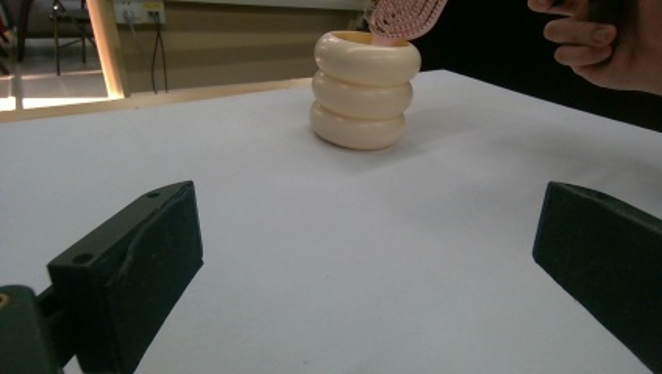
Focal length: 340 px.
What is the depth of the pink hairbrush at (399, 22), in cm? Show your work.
Real size ≈ 6.1 cm
Opposite edges: (369, 22), (434, 22)
Size in the image = 434 − 369 = 65 px
Depth = focal length × real size ÷ size in the image = 340 × 6.1 ÷ 65 = 31.9 cm
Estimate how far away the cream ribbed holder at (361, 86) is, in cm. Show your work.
Real size ≈ 9.9 cm
Opposite edges: (313, 80), (411, 102)
Size in the image = √((411 − 313)² + (102 − 80)²) = 100 px
Depth = focal length × real size ÷ size in the image = 340 × 9.9 ÷ 100 = 33.7 cm
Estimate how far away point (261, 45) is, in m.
1.627
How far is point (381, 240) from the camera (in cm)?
23.1
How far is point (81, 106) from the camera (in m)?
0.404
